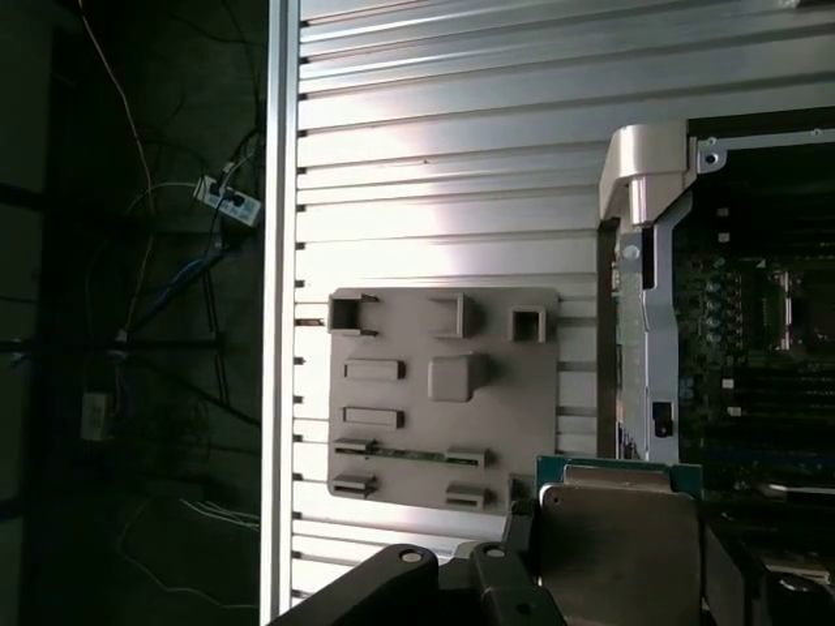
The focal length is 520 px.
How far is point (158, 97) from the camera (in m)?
1.608
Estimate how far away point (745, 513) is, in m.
0.350
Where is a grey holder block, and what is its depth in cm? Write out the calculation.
Position in the image: (459, 374)
Edge pixels: (458, 355), (458, 402)
Size in the image = 402 − 355 = 47 px
Physical size ≈ 2.8 cm
Distance = focal length × physical size ÷ size in the image = 520 × 2.8 ÷ 47 = 31.0 cm
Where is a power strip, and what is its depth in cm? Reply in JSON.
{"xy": [242, 208], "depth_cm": 148.0}
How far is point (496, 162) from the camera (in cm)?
41.3
